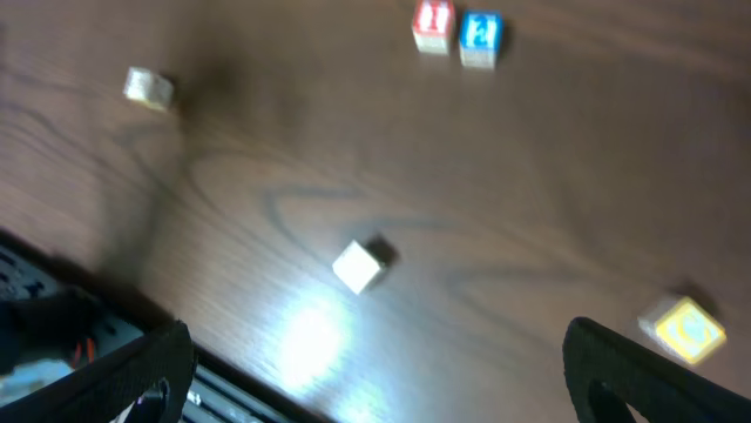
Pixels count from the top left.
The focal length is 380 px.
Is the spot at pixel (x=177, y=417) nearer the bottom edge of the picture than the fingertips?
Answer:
yes
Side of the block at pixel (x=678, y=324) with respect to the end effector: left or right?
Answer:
right
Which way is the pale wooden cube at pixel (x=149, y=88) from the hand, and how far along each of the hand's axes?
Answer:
left 23.7 centimeters, up 2.2 centimeters and forward 34.2 centimeters
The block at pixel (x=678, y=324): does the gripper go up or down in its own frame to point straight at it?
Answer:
down
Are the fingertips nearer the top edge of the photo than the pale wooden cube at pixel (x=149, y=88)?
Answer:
no
